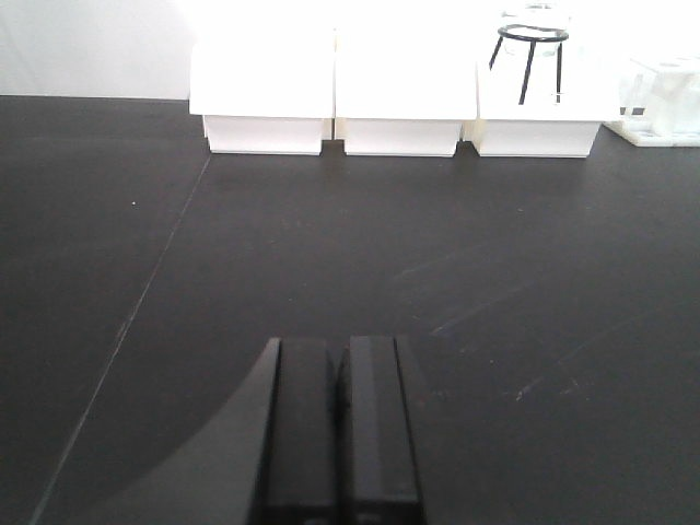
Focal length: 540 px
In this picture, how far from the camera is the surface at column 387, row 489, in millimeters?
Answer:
71 mm
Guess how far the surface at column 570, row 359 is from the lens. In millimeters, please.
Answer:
341 mm
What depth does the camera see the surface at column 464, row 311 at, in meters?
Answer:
0.380 m
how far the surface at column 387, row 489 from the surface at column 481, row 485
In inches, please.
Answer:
0.5 in
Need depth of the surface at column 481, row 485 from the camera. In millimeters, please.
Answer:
71 mm
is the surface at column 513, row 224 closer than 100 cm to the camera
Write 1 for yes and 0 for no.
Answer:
1
